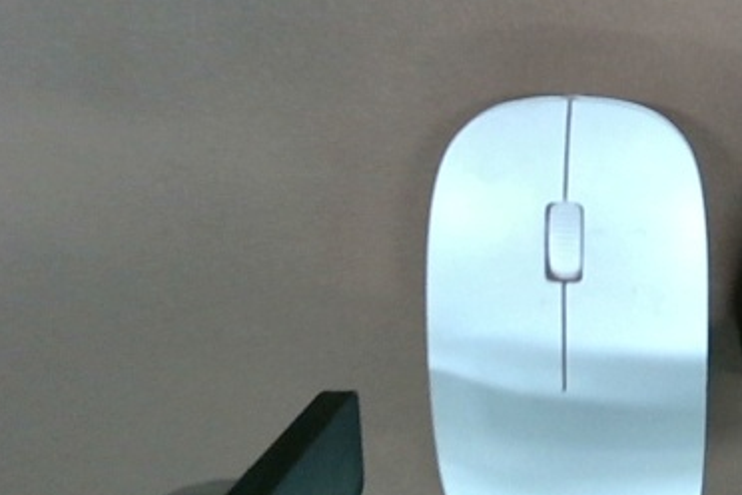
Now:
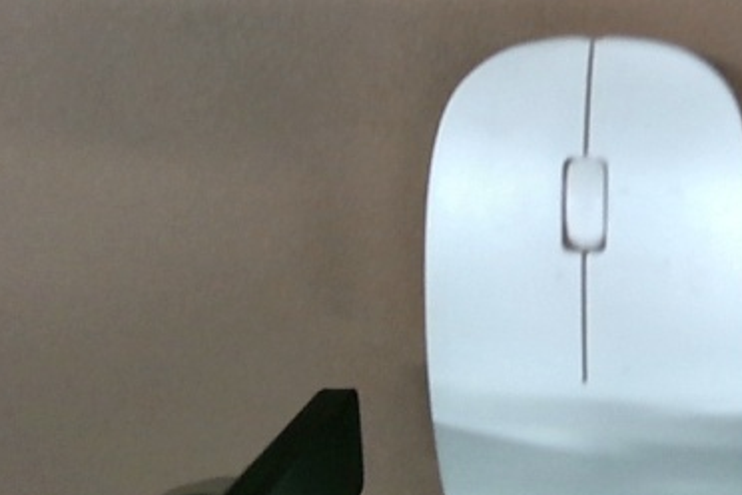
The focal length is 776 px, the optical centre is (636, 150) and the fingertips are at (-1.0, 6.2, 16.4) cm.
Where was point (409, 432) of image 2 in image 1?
[409, 431]
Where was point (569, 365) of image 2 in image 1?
[551, 376]
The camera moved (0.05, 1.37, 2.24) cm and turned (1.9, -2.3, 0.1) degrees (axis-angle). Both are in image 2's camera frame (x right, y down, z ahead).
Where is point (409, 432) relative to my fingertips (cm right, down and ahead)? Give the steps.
Match in image 1: (409, 431)
Lens distortion: small
Corrected for the turn = (409, 431) rotated by (-1.9, 2.3, -0.1) degrees = (440, 458)
Shift in x = 440 − 409 = 31 px
Pixels from centre = 440 − 636 = -196 px
Depth = (focal length × move right − pixels from centre × move ahead) ÷ shift = (776 × 0.05 − (-196) × 2.24) ÷ 31 = (38.8 − (-439.04)) ÷ 31 = 477.84 ÷ 31 = 15.4 cm
Right of the camera = (x − centre x) × depth ÷ focal length = (409 − 636) × 15.4 ÷ 776 = -4.5 cm
Down from the camera = (y − centre y) × depth ÷ focal length = (432 − 150) × 15.4 ÷ 776 = 5.6 cm
Offset = (right, down, depth) − fingertips = (-4.5, 5.6, 15.4) − (-1.0, 6.2, 16.4) = (-3.5, -0.6, -1.0) cm
Would closing now pinch that exact spot? maybe
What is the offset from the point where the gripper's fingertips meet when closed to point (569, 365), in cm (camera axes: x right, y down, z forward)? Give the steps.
Match in image 1: (551, 376)
Lens distortion: small
Corrected for the turn = (551, 376) rotated by (-1.9, 2.3, -0.1) degrees = (582, 403)
Shift in y = 403 − 365 = 38 px
Pixels from centre = 403 − 150 = 253 px
Depth = (focal length × move down − pixels from centre × move ahead) ÷ shift = (776 × 1.37 − 253 × 2.24) ÷ 38 = (1063.12 − 566.72) ÷ 38 = 496.4 ÷ 38 = 13.1 cm
Right of the camera = (x − centre x) × depth ÷ focal length = (569 − 636) × 13.1 ÷ 776 = -1.1 cm
Down from the camera = (y − centre y) × depth ÷ focal length = (365 − 150) × 13.1 ÷ 776 = 3.6 cm
Offset = (right, down, depth) − fingertips = (-1.1, 3.6, 13.1) − (-1.0, 6.2, 16.4) = (-0.1, -2.6, -3.3) cm
Would closing now pinch that exact spot? no
